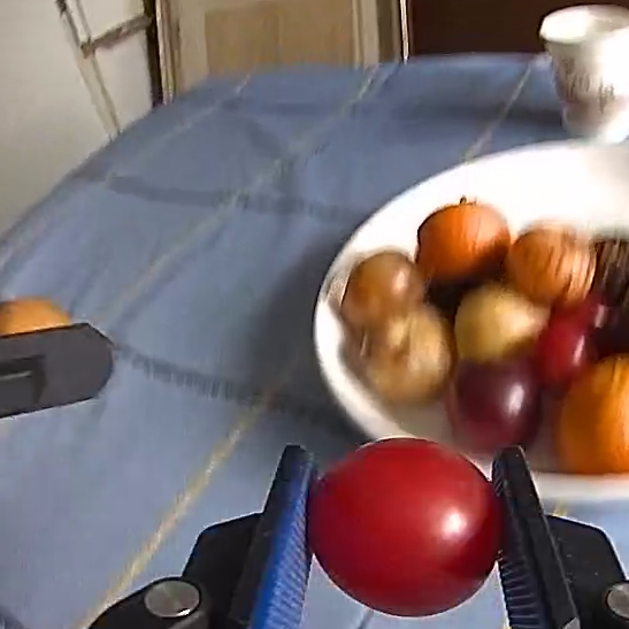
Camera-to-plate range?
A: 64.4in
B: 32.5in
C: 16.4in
C: 16.4in
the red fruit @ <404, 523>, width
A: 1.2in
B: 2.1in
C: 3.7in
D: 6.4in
A: 1.2in
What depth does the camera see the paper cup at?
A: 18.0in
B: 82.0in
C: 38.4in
A: 18.0in
